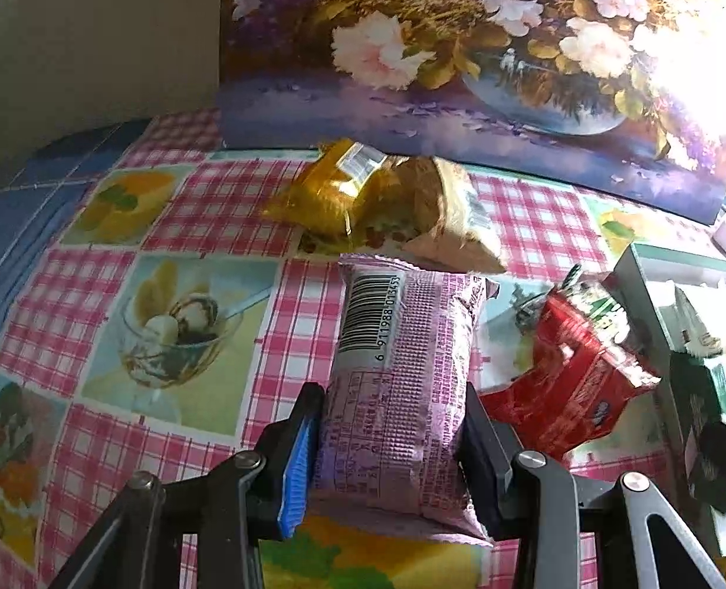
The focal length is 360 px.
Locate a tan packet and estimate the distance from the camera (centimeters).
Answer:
(451, 219), 20.8 centimeters

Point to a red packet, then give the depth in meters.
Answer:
(569, 390), 0.133 meters

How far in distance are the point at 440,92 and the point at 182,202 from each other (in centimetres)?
24.7

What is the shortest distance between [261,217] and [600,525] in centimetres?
27.1

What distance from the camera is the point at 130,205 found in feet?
0.927

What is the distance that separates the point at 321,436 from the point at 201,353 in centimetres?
12.5

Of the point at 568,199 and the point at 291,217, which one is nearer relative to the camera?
the point at 291,217

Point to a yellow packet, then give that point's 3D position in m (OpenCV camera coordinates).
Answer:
[339,184], at (-0.016, -0.071, 0.224)

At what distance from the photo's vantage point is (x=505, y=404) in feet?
0.499

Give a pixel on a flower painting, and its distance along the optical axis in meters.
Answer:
[475,25], 0.237 meters

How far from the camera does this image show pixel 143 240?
0.252 m

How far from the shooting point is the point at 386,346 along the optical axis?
4.27 inches

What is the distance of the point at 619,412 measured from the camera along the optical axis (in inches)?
4.84

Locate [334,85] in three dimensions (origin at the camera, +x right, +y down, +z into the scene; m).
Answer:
(-0.028, -0.189, 0.287)

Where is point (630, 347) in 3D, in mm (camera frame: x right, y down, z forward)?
(180, 36, 194)

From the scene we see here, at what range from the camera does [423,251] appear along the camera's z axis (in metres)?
0.214

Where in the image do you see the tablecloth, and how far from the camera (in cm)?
[91, 307], 21.1 cm

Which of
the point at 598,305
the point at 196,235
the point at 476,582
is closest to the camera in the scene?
the point at 476,582

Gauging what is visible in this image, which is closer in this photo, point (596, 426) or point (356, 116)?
point (596, 426)

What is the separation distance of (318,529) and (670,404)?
216 mm

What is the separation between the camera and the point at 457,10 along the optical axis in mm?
232

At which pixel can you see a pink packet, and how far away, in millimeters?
(401, 384), 100 millimeters

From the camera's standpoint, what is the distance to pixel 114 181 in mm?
312
